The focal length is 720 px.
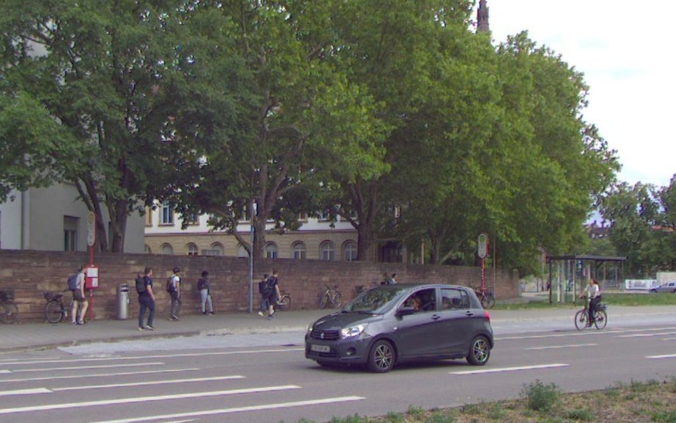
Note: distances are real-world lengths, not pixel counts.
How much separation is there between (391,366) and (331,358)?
1375mm

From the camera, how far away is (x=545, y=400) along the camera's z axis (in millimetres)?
7692

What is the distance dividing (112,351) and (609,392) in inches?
396

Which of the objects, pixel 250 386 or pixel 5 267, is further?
pixel 5 267

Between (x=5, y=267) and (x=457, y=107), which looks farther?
(x=457, y=107)

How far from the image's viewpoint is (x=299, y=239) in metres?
71.5

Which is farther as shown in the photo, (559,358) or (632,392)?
(559,358)

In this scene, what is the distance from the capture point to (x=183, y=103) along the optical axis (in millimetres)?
20742

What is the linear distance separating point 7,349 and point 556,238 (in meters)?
52.5

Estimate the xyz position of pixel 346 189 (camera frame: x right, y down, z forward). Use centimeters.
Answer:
(36, -120, 4248)

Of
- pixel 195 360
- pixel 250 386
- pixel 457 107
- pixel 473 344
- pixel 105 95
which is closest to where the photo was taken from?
pixel 250 386

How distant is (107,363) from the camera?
12.4 m

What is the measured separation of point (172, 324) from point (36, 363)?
8635 millimetres

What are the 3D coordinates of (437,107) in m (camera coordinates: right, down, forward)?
(3.55, -3.64, 27.64)

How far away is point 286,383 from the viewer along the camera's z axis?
31.5 feet

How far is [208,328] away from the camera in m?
21.3

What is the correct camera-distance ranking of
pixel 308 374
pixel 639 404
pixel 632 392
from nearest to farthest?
pixel 639 404 → pixel 632 392 → pixel 308 374

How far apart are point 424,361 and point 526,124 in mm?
27274

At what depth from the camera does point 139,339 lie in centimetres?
1798

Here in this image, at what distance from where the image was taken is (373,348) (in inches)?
495

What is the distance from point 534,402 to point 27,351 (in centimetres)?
1123

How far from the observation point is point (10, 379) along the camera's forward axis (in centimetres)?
979

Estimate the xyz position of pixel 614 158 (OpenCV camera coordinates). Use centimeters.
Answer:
(2056, -367, 5843)
